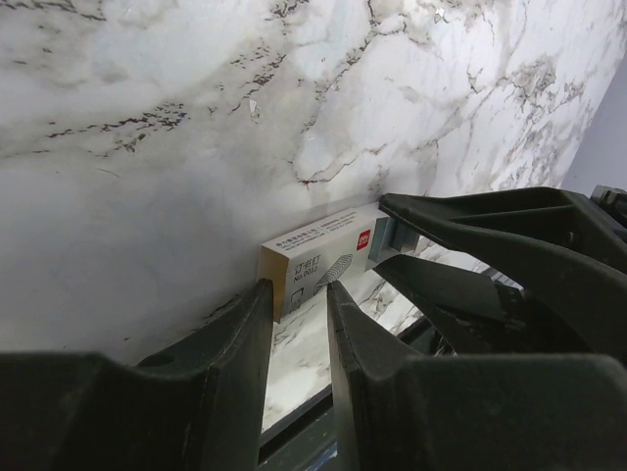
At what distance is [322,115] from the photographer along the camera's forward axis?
0.447 feet

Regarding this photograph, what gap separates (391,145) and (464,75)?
6.6 cm

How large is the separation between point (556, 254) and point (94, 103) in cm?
13.3

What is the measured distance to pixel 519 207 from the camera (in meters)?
0.174

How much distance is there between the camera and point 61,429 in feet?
0.107

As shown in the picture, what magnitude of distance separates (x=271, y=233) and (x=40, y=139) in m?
0.079

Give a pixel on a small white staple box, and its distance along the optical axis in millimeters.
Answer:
[318, 253], 146 millimeters

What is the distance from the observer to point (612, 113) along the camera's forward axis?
0.567 metres

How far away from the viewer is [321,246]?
0.145m

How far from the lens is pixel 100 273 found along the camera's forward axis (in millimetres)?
101

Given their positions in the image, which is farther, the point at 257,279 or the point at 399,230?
the point at 399,230

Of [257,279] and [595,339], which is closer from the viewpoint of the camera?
[595,339]

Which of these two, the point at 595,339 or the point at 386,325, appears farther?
the point at 386,325

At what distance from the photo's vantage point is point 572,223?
150mm

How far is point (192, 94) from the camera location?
0.321 ft

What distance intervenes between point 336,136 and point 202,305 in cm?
8.0

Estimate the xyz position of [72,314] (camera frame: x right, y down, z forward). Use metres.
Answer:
(-0.064, 0.019, 0.100)

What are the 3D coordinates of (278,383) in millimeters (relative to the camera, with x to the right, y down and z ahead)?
(-20, 75, 201)
